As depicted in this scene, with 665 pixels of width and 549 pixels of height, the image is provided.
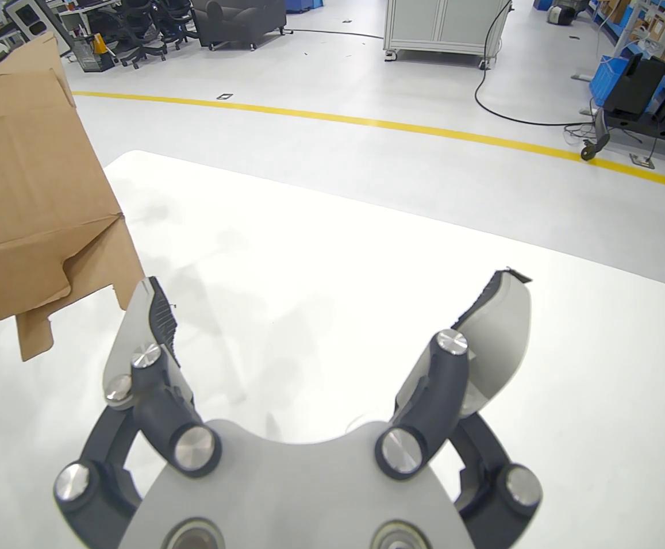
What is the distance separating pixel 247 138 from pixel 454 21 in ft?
6.715

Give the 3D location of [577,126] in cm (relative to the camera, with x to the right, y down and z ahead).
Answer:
(159.1, -95.3, 173.8)

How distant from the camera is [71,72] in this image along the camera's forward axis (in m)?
2.801

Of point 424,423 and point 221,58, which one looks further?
point 221,58

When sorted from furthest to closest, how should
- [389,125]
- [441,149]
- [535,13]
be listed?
[535,13], [389,125], [441,149]

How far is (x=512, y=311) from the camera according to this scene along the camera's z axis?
3.29 inches

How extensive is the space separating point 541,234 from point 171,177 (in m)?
1.405

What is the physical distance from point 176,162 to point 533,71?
10.279 ft

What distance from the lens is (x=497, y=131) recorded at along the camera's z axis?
5.599ft

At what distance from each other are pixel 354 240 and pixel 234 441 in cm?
35.6

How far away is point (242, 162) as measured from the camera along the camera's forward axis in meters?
1.556

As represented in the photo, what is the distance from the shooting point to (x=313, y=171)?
149.6cm

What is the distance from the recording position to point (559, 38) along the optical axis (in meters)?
2.907

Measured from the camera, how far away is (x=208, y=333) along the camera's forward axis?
12.94 inches

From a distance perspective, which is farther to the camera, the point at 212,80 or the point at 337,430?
the point at 212,80

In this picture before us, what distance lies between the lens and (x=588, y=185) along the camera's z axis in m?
1.392

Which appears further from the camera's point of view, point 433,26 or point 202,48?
point 202,48

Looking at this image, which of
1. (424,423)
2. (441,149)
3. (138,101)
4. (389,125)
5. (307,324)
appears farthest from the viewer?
(138,101)

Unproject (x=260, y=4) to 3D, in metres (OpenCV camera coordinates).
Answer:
(-0.719, -2.740, 2.477)

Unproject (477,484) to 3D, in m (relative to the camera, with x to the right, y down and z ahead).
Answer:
(0.039, 0.057, 0.077)

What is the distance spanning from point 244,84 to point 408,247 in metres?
2.599

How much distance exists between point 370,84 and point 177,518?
2.665m

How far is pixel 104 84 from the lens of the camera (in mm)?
2468
